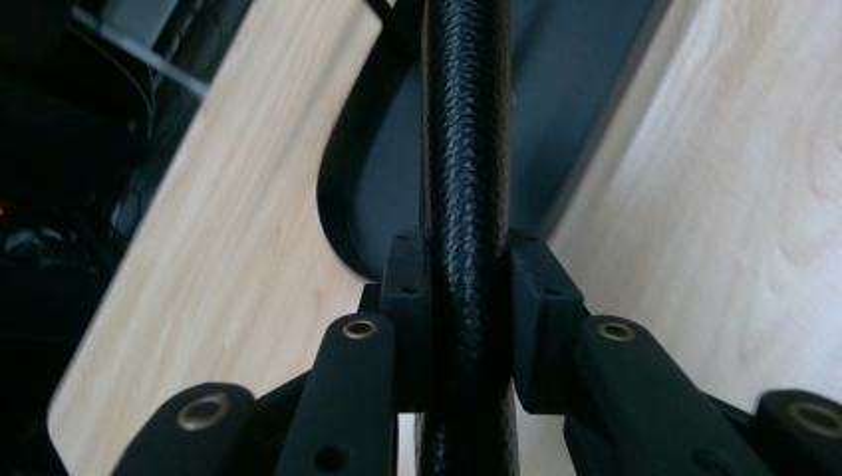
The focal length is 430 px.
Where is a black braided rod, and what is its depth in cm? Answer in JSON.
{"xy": [469, 437], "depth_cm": 8.6}
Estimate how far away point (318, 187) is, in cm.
27.0
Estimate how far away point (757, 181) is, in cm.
19.0
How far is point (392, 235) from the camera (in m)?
0.275
